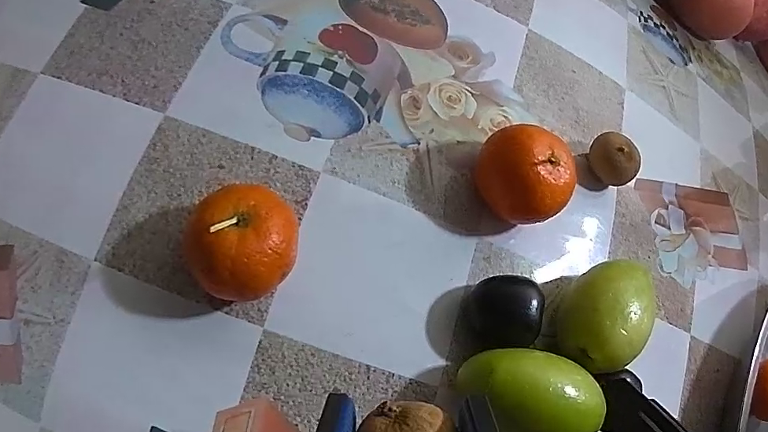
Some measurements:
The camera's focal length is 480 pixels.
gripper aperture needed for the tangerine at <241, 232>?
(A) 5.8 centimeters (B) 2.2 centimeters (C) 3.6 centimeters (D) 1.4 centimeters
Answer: C
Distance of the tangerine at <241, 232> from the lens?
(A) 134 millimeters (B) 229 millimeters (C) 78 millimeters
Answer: A
